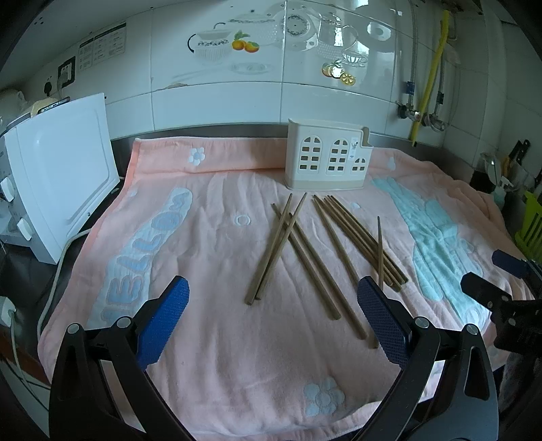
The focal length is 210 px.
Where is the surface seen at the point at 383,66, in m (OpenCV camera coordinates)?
(0.315, -0.434, 0.413)

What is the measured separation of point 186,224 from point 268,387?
27.1cm

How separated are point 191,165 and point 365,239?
0.42m

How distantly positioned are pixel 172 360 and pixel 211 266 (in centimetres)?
13.3

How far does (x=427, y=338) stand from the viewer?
5.1 cm

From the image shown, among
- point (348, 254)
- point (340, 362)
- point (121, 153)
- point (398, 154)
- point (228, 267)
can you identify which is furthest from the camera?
point (398, 154)

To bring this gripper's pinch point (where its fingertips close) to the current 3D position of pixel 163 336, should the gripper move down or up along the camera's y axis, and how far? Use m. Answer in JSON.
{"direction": "down", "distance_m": 0.017}

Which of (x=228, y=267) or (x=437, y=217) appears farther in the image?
(x=437, y=217)

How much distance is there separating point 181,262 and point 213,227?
83mm

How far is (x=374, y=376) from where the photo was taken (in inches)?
5.76

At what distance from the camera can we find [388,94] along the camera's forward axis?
1.529 feet

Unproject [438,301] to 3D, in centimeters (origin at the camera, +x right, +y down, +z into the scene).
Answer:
(23.6, 11.7, 21.1)

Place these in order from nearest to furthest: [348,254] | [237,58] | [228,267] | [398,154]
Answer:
[228,267], [348,254], [237,58], [398,154]

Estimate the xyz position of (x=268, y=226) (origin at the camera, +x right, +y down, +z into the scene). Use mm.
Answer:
(-7, 11, 335)

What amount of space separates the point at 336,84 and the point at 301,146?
0.25m

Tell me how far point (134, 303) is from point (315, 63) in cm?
60.1

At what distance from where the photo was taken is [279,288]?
239mm

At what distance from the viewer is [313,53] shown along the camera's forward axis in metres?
0.39

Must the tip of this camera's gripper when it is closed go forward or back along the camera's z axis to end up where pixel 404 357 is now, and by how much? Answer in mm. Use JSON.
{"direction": "back", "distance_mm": 77}

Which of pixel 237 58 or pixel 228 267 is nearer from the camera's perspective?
pixel 228 267

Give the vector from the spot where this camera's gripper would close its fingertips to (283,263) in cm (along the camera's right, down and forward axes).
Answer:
(1.4, 2.4, 14.2)

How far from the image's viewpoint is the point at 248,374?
0.15 metres

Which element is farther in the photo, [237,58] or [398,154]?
[398,154]

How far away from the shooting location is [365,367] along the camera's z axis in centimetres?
15.6

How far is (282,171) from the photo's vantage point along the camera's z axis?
50.8cm

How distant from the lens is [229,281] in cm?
24.3

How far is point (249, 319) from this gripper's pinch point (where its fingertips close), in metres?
0.11
